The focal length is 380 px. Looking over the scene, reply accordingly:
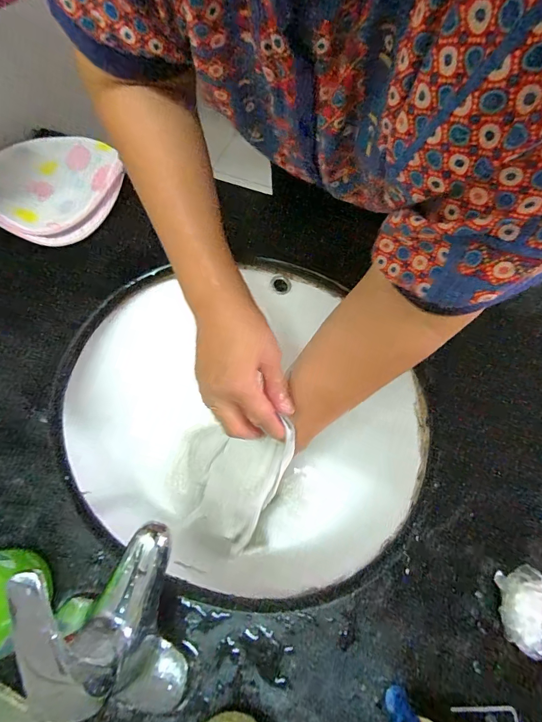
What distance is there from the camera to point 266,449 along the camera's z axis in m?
0.386

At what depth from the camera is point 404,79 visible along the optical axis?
0.179 m

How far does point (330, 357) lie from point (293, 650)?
26.2 cm

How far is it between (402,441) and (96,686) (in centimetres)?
35.9

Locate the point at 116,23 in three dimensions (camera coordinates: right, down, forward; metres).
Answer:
(-0.104, -0.228, 0.248)

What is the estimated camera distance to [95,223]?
1.671 feet

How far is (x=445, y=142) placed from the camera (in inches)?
6.61

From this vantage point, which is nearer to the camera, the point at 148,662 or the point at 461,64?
the point at 461,64

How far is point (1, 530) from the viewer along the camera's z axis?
408 mm

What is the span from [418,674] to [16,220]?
648 mm

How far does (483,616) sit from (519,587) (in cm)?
5.0

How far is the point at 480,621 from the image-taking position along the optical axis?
1.126ft

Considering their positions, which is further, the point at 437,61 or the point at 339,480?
the point at 339,480

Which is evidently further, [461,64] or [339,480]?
[339,480]

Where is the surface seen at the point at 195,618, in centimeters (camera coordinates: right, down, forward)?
(-6.9, 23.6, 36.5)

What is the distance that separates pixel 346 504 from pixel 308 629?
0.517 feet

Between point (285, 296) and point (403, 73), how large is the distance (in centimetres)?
34.1

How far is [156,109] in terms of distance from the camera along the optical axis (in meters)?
0.312

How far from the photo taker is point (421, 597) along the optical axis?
35.4cm

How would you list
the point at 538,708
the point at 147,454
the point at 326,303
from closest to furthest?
the point at 538,708 < the point at 326,303 < the point at 147,454

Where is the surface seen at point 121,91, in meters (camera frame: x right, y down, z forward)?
(-0.122, -0.223, 0.306)

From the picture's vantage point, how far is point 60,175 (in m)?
0.531

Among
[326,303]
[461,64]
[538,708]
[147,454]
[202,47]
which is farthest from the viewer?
[147,454]
